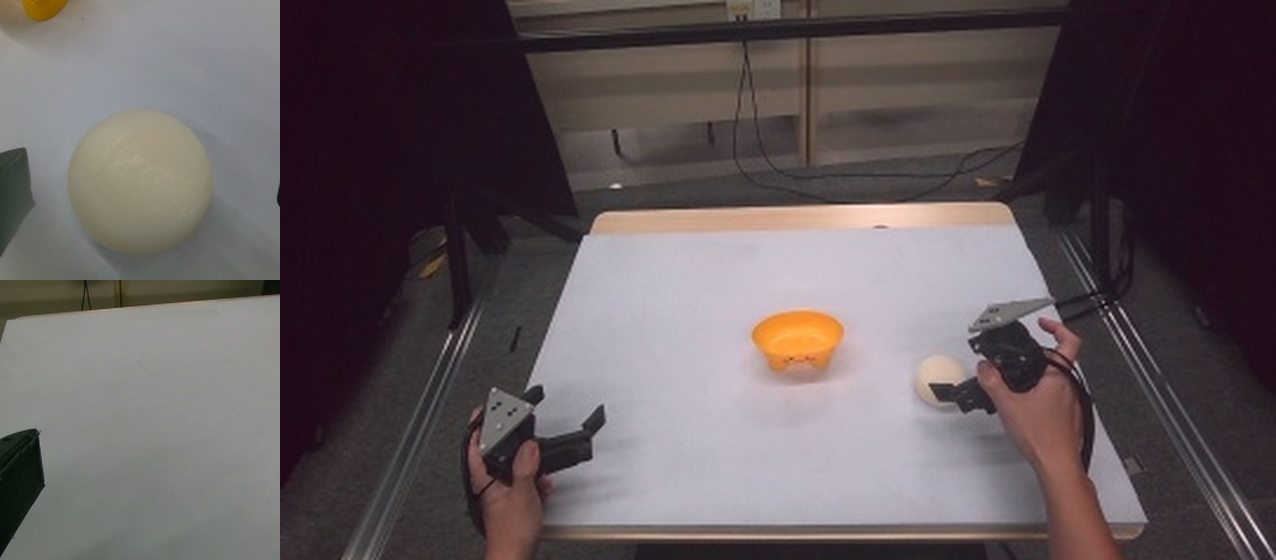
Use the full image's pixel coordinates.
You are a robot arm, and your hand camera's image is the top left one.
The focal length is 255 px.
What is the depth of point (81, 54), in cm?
18.4
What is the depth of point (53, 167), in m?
0.151
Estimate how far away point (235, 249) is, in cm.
12.7
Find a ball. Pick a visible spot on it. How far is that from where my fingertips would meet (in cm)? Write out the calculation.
Where the fingertips would meet: at (150, 154), depth ≈ 11.2 cm
Ball: at (140, 181), depth ≈ 10.5 cm
Ahead = object depth - fingertip depth = 10.5 - 11.2 = -0.7 cm
Right of the fingertips ≈ -0.5 cm
Down from the fingertips ≈ 1.1 cm
Distance = √(ahead² + right² + down²) = √((-0.7)² + (-0.5)² + 1.1²) = 1.4 cm
